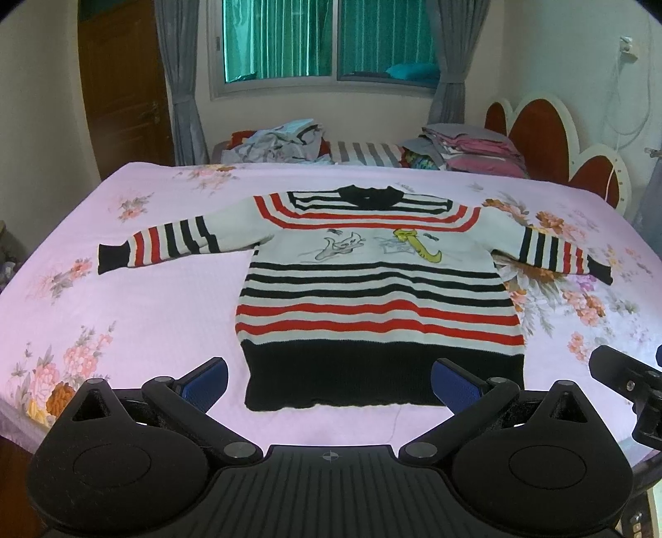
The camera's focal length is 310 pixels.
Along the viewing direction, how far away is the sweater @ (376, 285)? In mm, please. Roughly 456 millimeters.
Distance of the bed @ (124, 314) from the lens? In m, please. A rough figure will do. About 0.40 meters from the camera.
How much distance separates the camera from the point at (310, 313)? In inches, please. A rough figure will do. 16 inches or so.
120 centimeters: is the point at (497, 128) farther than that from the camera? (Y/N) Y.
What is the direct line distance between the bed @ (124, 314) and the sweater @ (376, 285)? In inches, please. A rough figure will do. I'd say 15 inches.
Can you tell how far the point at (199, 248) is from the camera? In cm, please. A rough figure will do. It's 52 centimeters away.
